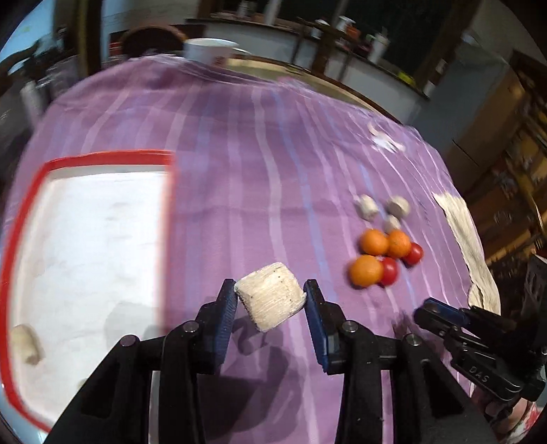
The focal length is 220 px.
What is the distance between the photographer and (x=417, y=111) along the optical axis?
1.39 metres

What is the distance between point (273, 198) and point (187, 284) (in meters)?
0.13

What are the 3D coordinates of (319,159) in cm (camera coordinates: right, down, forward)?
(6.8, -9.3, 30.6)

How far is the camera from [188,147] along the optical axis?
0.831 feet

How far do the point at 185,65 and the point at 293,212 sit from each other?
1.170ft

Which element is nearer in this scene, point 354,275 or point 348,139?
point 354,275

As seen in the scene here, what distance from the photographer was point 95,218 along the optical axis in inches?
6.76

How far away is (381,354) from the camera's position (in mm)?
63

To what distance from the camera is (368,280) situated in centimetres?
19.9

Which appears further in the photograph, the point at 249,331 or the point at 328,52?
the point at 328,52

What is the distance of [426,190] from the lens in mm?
391

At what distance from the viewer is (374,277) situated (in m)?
0.20

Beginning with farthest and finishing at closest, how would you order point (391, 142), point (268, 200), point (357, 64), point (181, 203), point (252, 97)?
point (357, 64) > point (391, 142) > point (252, 97) > point (268, 200) > point (181, 203)

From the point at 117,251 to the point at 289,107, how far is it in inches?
14.43

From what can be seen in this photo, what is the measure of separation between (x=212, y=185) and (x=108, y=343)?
0.632 feet

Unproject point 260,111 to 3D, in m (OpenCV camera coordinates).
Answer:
(-0.022, -0.197, 0.350)

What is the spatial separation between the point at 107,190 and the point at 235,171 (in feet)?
0.52

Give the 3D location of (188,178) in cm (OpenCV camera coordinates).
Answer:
(-9.7, -5.0, 22.8)

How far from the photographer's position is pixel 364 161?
356 millimetres

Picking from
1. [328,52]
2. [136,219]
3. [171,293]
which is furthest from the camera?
[328,52]

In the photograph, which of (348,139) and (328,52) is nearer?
(348,139)

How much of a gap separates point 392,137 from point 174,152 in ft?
1.63

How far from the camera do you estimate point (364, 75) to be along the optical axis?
1242mm
